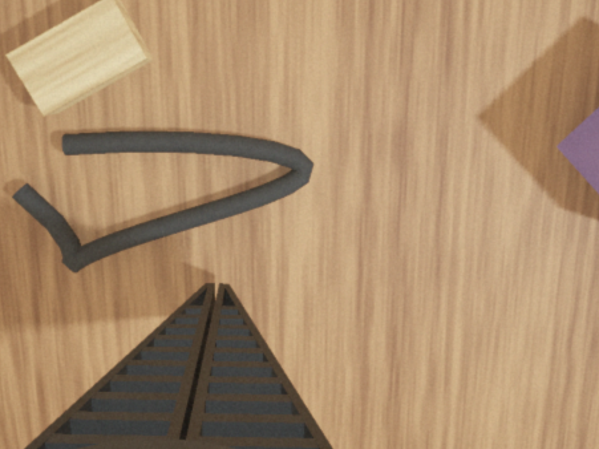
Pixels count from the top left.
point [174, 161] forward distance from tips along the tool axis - 0.7 cm
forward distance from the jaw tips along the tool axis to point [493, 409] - 0.6 cm
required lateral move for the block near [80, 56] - left
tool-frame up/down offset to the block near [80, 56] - 7.1 cm up
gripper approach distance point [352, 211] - 0.8 cm
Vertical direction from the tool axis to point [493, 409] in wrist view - down
